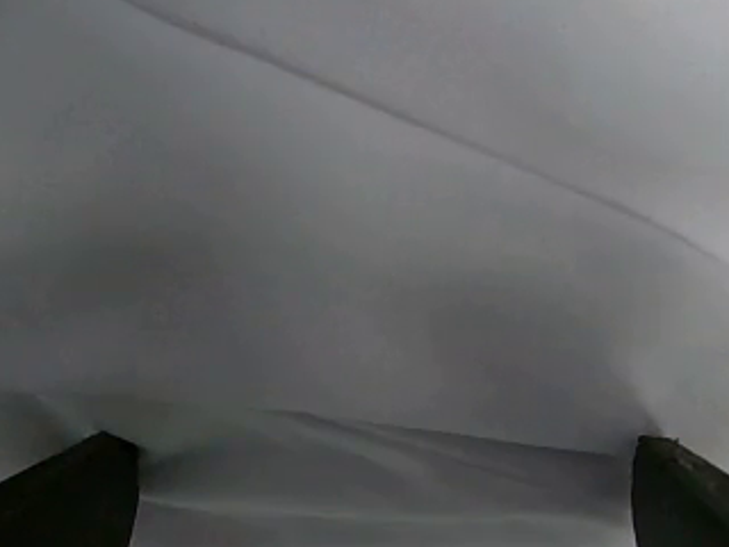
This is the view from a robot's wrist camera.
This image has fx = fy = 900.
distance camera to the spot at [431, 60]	0.125m.
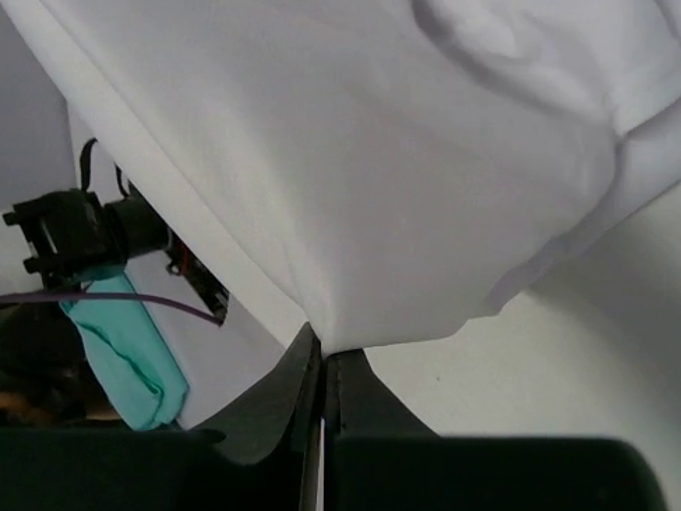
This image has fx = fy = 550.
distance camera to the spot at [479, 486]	0.031m.
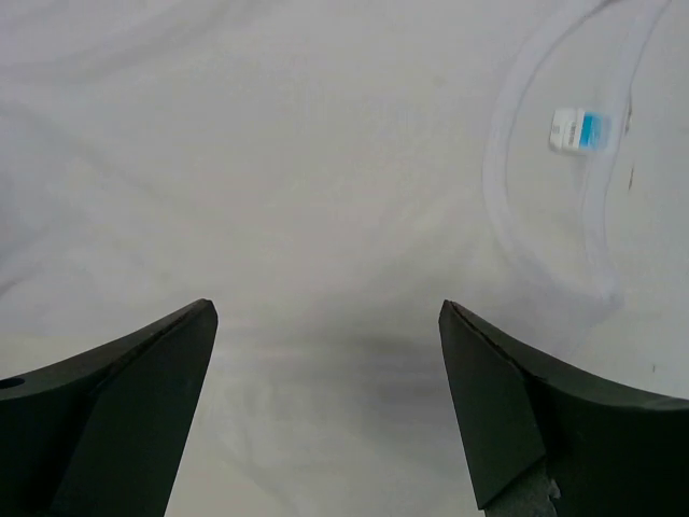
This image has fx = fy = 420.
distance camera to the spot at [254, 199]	0.292m.
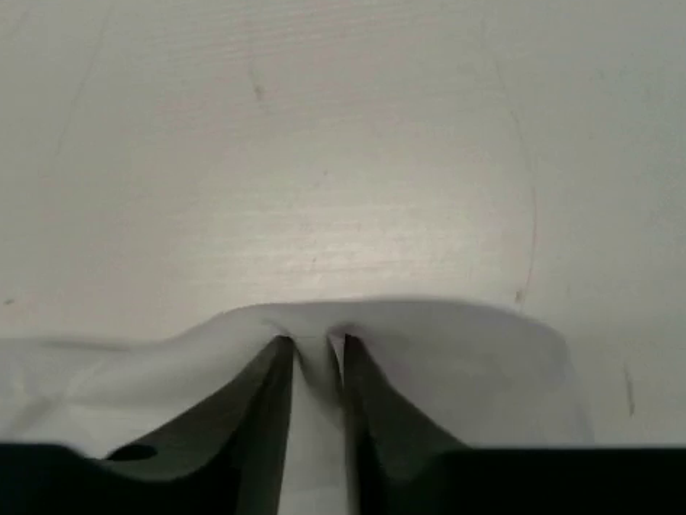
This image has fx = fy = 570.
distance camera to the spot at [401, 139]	0.288m.
